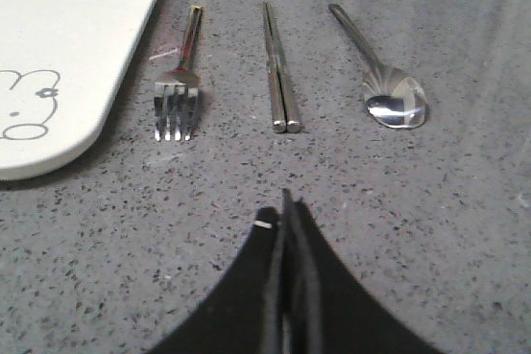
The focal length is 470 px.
<question>In the camera view, does sliding the chopsticks at (279, 72) away from the fork at (180, 82) mean moving it right or left?
A: left
B: right</question>
<answer>B: right</answer>
<question>If the fork at (180, 82) were shoved sideways into the chopsticks at (279, 72), which side of the fork at (180, 82) would take the hit, right or left, as the camera sees it?
A: left
B: right</question>
<answer>B: right</answer>
<question>If this photo were printed and then turned round through a full circle, which side would the spoon at (380, 72) be on, right or left?
A: left
B: right</question>
<answer>B: right</answer>
<question>For someone standing in front of the camera and facing it, is the spoon at (380, 72) to their left or right?
A: right
B: left</question>
<answer>B: left</answer>
